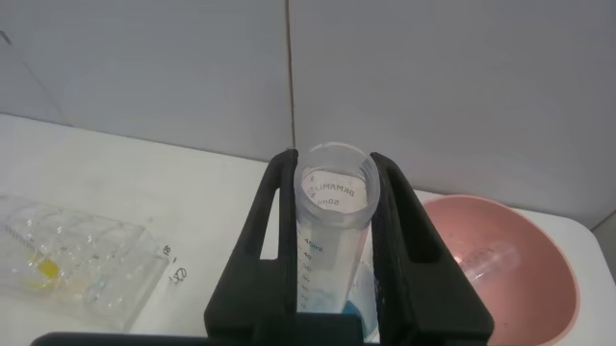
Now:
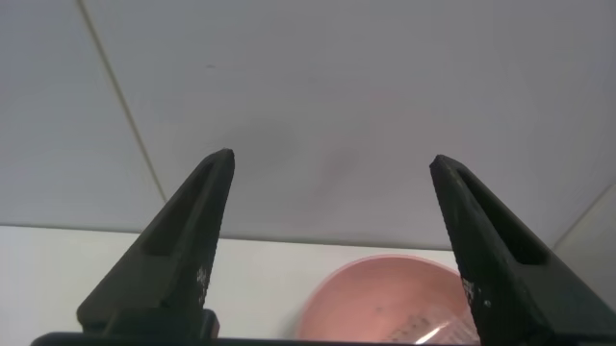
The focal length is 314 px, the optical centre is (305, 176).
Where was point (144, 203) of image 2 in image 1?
[280, 141]
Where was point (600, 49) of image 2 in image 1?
out of view
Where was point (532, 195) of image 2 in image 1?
[602, 171]
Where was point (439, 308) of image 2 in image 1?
[502, 243]
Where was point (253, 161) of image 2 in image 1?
[375, 118]
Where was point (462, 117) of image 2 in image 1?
[553, 101]
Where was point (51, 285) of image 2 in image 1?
[214, 191]
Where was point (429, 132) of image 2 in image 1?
[522, 110]
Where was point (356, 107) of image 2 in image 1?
[468, 85]
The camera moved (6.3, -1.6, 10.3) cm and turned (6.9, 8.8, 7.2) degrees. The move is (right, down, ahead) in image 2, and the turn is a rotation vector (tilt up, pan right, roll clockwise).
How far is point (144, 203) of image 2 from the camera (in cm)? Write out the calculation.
In image 1: (280, 141)
Lens distortion: small
Without the rotation = (280, 141) rotated by (-6.9, -8.8, -7.2) degrees = (229, 185)
Shift in x = 229 - 144 = 85 px
Pixels from centre = 229 - 305 = -76 px
Depth = (focal length × move right - pixels from centre × move ahead) / shift = (314 × 6.3 - (-76) × 10.3) / 85 = (1978.2 - (-782.8)) / 85 = 2761 / 85 = 32.5 cm
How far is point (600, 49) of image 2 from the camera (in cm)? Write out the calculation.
In image 1: out of view, so can't triangulate
Depth ≈ 19.4 cm
